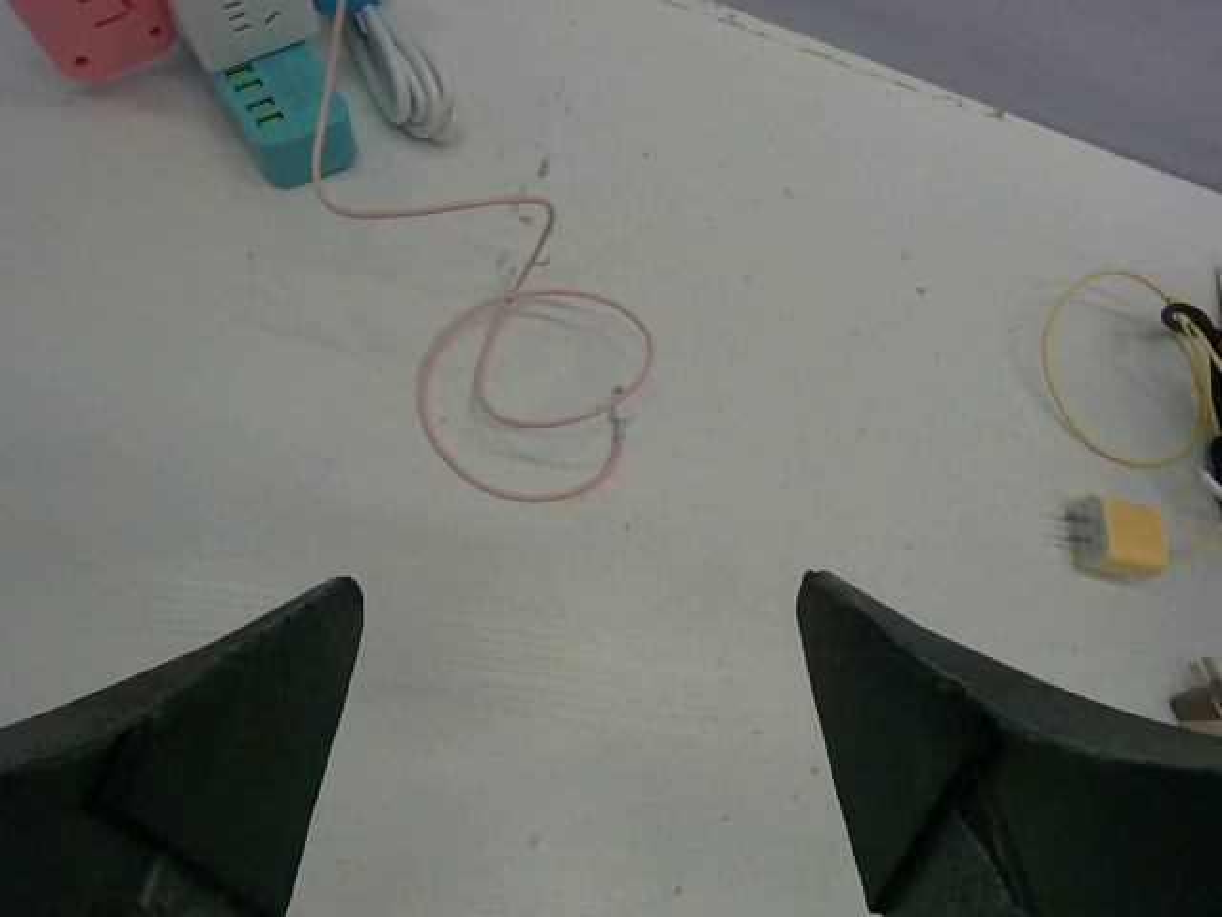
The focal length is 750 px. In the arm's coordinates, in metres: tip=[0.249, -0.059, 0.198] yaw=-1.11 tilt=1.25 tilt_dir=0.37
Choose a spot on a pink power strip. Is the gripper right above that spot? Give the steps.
Pink power strip: at (96, 39)
Where the gripper would land: (478, 685)
Error right in the picture ≈ -0.199 m
Error up in the picture ≈ 0.275 m
Picture right, in the arm's axes = (cos(yaw), sin(yaw)) = (cos(-1.11), sin(-1.11)) = (0.445, -0.896)
Picture up, in the arm's axes = (-sin(yaw), cos(yaw)) = (0.896, 0.445)
Move = error right × picture right + error up × picture up = -0.199 × (0.445, -0.896) + 0.275 × (0.896, 0.445) = (0.158, 0.301) m
Goal = tip + move = (0.249, -0.059) + (0.158, 0.301) = (0.407, 0.242) m
Length of the move = √(0.158² + 0.301²) = 0.340 m
Lined up (within 0.02 m)? 0.340 ≥ 0.02, so no
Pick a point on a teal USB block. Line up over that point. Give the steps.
Teal USB block: at (270, 94)
Where the gripper would land: (478, 685)
Error right in the picture ≈ -0.125 m
Error up in the picture ≈ 0.268 m
Picture right, in the arm's axes = (cos(yaw), sin(yaw)) = (cos(-1.11), sin(-1.11)) = (0.445, -0.896)
Picture up, in the arm's axes = (-sin(yaw), cos(yaw)) = (0.896, 0.445)
Move = error right × picture right + error up × picture up = -0.125 × (0.445, -0.896) + 0.268 × (0.896, 0.445) = (0.185, 0.231) m
Goal = tip + move = (0.249, -0.059) + (0.185, 0.231) = (0.434, 0.172) m
Length of the move = √(0.185² + 0.231²) = 0.296 m
Already lined up (within 0.02 m)? 0.296 ≥ 0.02, so no
